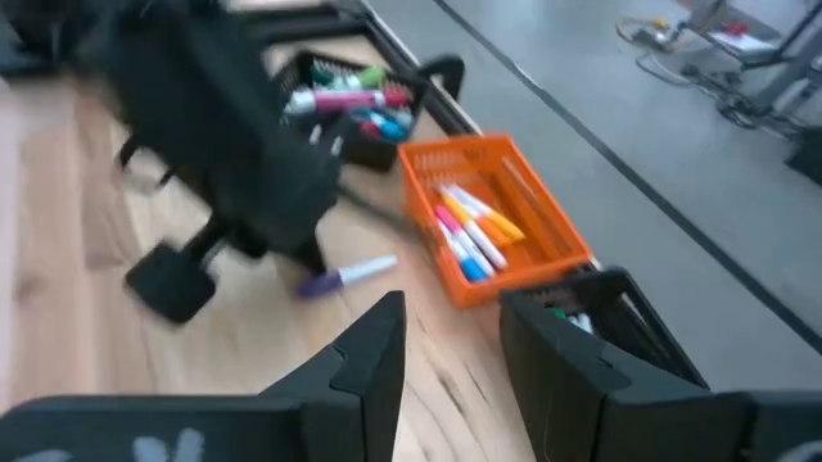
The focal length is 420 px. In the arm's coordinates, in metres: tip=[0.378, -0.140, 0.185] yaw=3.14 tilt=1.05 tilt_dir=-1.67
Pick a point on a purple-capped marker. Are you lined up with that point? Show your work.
Purple-capped marker: pixel (343, 276)
Spot straight below the gripper: (374, 458)
Offset right in the image ~ -0.033 m
Offset up in the image ~ 0.133 m
Image right, in the arm's axes = (cos(yaw), sin(yaw)) = (cos(3.14), sin(3.14)) = (-1.000, 0.002)
Image up, in the arm's axes = (-sin(yaw), cos(yaw)) = (-0.002, -1.000)
Move = offset right * image right + offset up * image up = -0.033 * (-1.000, 0.002) + 0.133 * (-0.002, -1.000) = (0.033, -0.133) m
New position = tip + move = (0.378, -0.140) + (0.033, -0.133) = (0.411, -0.273) m
Length of the move = sqrt(0.033**2 + (-0.133)**2) = 0.137 m
Lined up (within 0.02 m)? 0.137 >= 0.02, so no
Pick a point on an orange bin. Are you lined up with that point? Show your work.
Orange bin: pixel (478, 162)
Spot straight below the gripper: (374, 458)
Offset right in the image ~ 0.083 m
Offset up in the image ~ 0.258 m
Image right, in the arm's axes = (cos(yaw), sin(yaw)) = (cos(3.14), sin(3.14)) = (-1.000, 0.002)
Image up, in the arm's axes = (-sin(yaw), cos(yaw)) = (-0.002, -1.000)
Move = offset right * image right + offset up * image up = 0.083 * (-1.000, 0.002) + 0.258 * (-0.002, -1.000) = (-0.084, -0.258) m
New position = tip + move = (0.378, -0.140) + (-0.084, -0.258) = (0.294, -0.398) m
Length of the move = sqrt((-0.084)**2 + (-0.258)**2) = 0.271 m
Lined up (within 0.02 m)? 0.271 >= 0.02, so no
